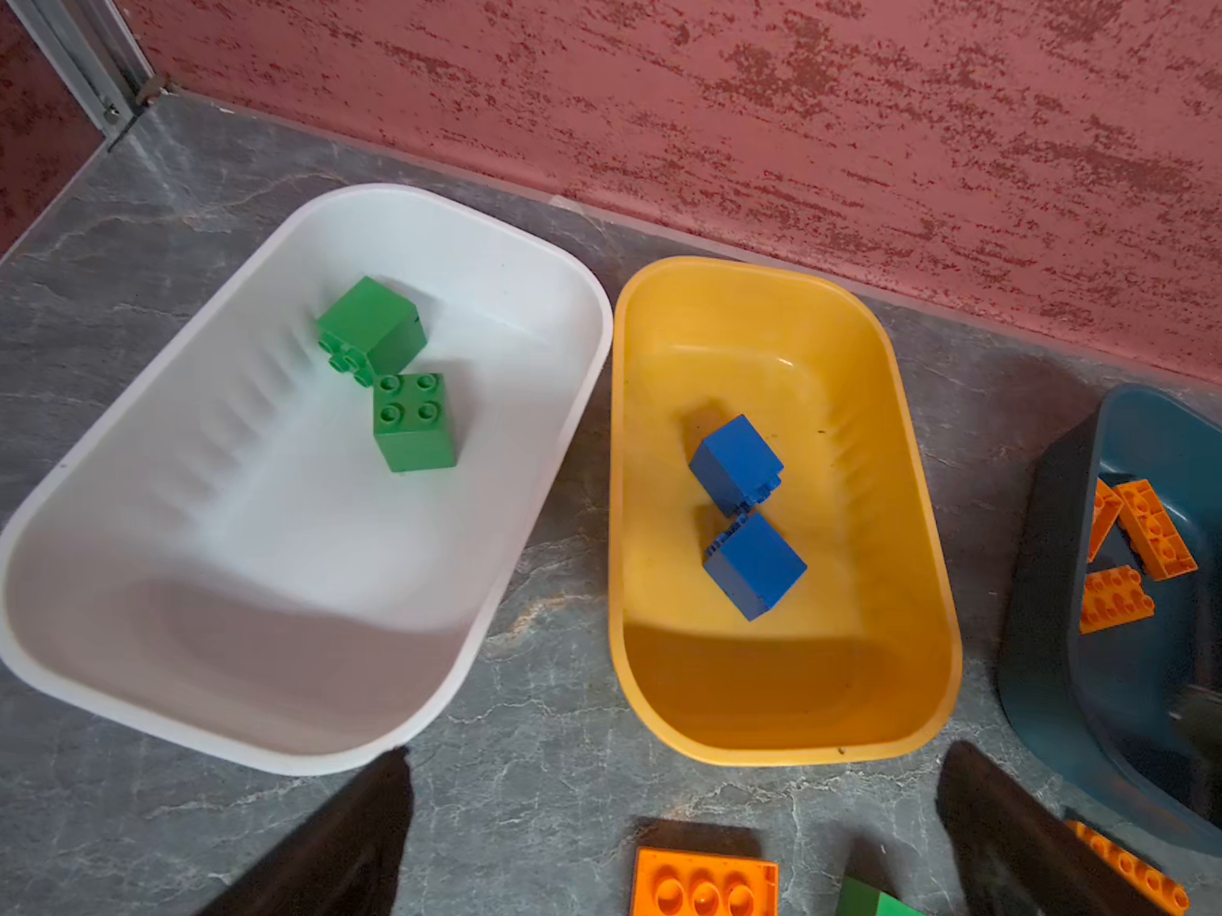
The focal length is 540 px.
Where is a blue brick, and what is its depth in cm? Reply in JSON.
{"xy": [737, 466], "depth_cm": 29.3}
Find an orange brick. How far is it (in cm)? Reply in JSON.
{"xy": [706, 898], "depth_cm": 23.5}
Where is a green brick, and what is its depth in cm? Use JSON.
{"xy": [415, 437], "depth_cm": 25.9}
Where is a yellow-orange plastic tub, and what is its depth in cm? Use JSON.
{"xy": [832, 681], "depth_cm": 29.1}
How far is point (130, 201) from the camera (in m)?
0.315
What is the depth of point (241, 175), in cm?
34.0
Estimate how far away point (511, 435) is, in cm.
30.4
